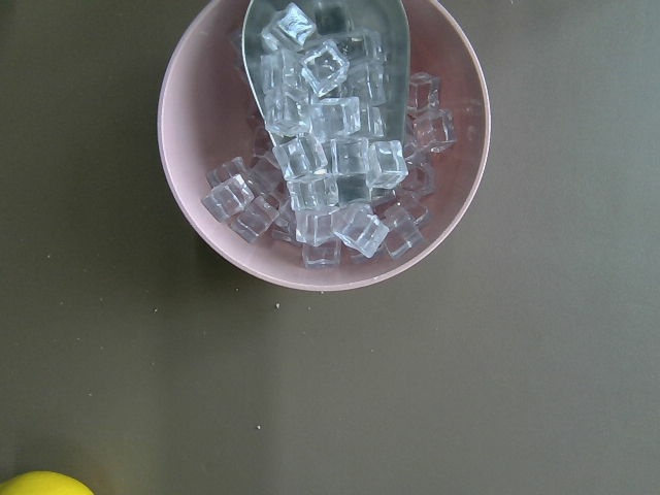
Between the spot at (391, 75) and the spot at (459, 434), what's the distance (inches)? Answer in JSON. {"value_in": 11.0}
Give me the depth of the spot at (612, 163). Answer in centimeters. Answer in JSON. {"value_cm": 37.8}
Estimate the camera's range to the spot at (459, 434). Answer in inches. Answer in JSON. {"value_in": 15.1}
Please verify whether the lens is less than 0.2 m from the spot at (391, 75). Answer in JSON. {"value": false}
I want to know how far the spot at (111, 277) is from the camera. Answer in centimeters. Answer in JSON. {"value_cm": 38.5}
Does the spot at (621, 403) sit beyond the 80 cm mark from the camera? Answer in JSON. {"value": false}
